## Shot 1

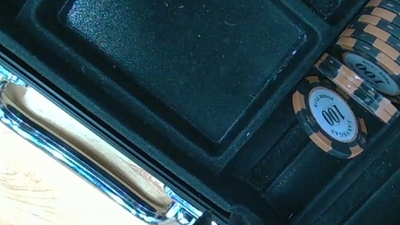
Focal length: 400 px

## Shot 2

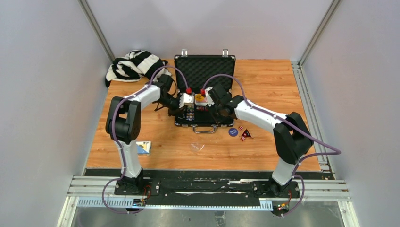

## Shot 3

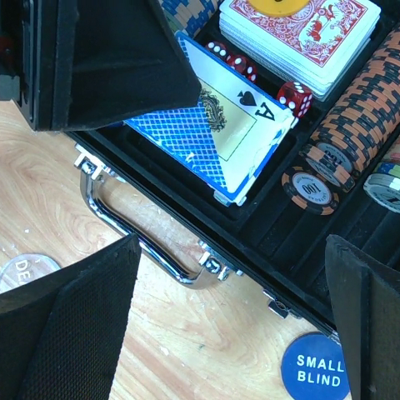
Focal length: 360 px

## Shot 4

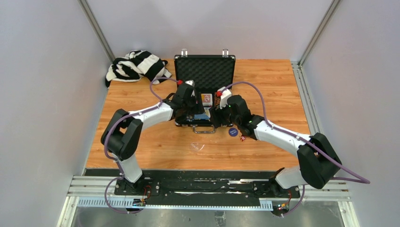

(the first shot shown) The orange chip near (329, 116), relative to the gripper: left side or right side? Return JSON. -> {"value": "right"}
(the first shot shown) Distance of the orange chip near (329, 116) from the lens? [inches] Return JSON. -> {"value_in": 6.7}
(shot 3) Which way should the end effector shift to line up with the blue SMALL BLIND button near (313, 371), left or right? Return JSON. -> {"value": "right"}
